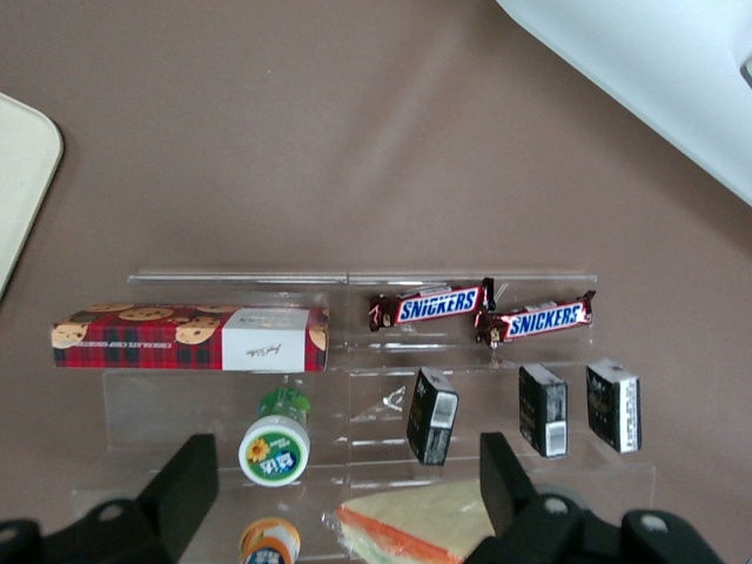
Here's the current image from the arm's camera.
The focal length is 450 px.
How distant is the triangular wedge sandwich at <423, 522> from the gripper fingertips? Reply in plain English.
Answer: approx 24.1 cm
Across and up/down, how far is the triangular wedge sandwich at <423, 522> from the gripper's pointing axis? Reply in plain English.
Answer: Go 4.2 cm to the right and 15.8 cm down.
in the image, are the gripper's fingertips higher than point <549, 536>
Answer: Yes.
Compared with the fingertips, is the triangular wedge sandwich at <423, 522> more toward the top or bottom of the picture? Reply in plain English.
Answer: The triangular wedge sandwich at <423, 522> is closer to the bottom edge than the fingertips.
